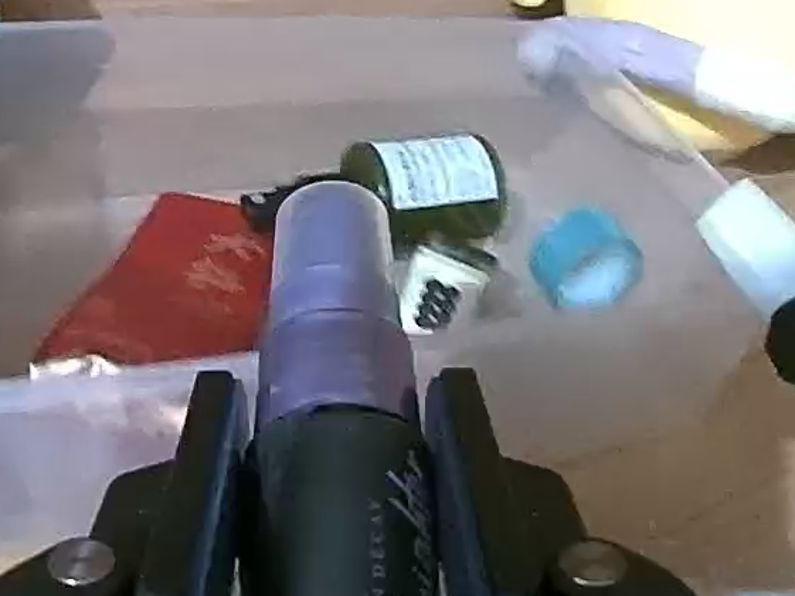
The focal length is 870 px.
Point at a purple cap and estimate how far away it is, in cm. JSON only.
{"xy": [336, 346], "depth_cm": 12.0}
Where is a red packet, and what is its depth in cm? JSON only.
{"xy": [186, 288], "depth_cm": 28.1}
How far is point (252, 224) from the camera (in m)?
0.309
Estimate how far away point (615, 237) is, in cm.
30.5
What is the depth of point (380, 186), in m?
0.300
